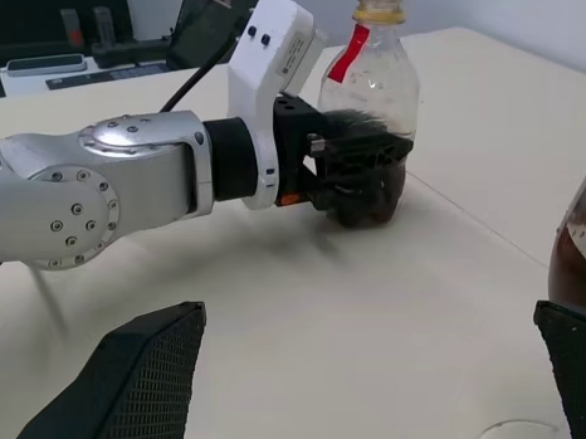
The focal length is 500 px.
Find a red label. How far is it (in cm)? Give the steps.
Pixel: (361, 32)
Edges: (334, 81), (365, 26)
Apparent size = sqrt((365 - 334)^2 + (81 - 26)^2) = 63 px
Actual size ≈ 3.8 cm
Depth = focal length * actual size / apparent size = 500 * 3.8 / 63 = 30.2 cm
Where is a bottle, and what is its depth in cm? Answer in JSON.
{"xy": [370, 81], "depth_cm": 31.9}
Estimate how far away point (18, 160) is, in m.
0.227
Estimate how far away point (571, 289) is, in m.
0.149
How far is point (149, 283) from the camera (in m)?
0.321
